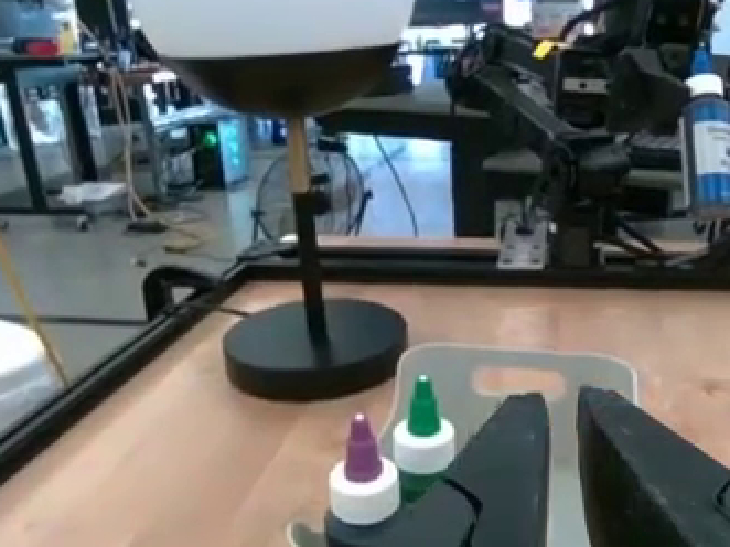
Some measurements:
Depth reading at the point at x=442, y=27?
It's roughly 153.4 cm from the lens.

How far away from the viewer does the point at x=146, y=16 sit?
Close to 48.9 cm.

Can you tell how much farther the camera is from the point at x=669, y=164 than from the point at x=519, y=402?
That's about 86.8 cm.

